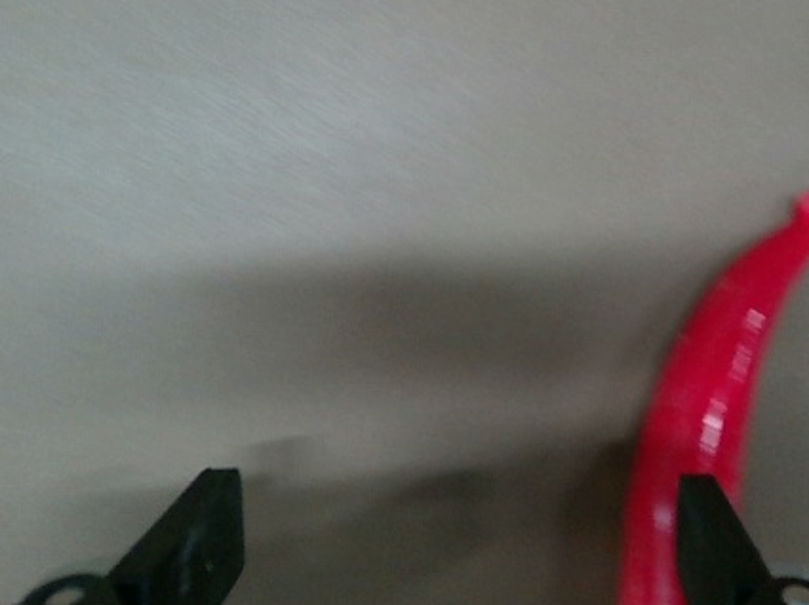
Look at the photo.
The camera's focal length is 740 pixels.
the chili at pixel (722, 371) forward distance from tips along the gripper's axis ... 1.4 cm
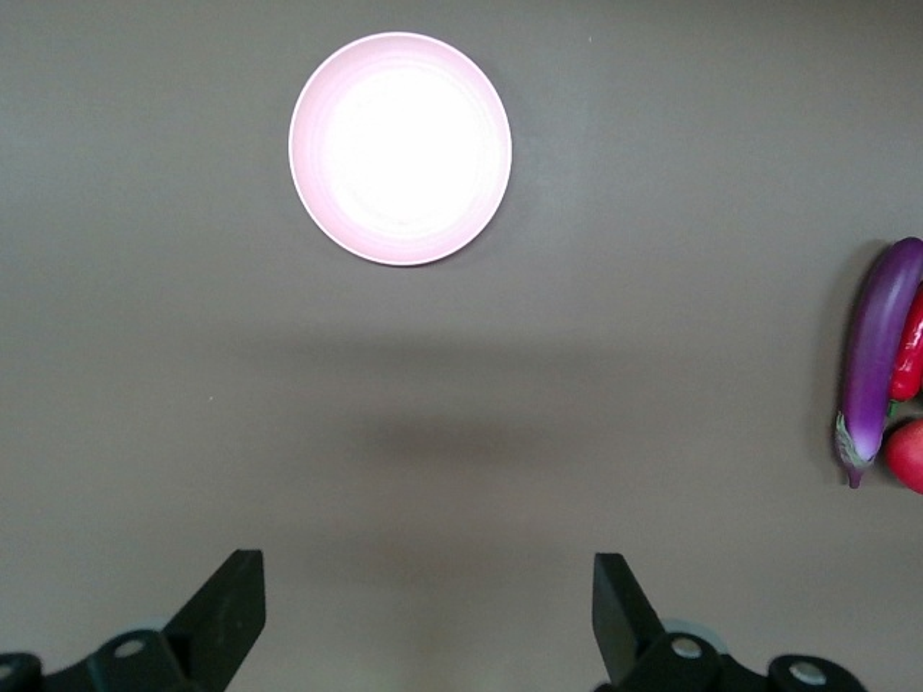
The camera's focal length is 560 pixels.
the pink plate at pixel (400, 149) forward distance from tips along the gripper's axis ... 36.3 cm
